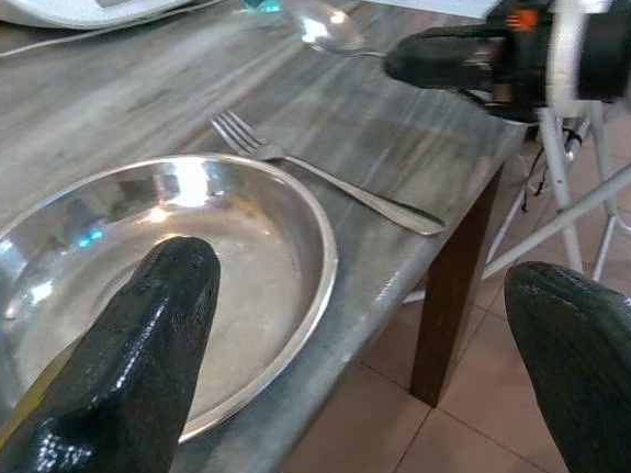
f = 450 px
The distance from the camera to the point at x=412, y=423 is 87.3 cm.
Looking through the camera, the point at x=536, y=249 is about 118.8 cm away.
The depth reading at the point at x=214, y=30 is 46.8 cm.
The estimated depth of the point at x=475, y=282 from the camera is 63.2 cm.
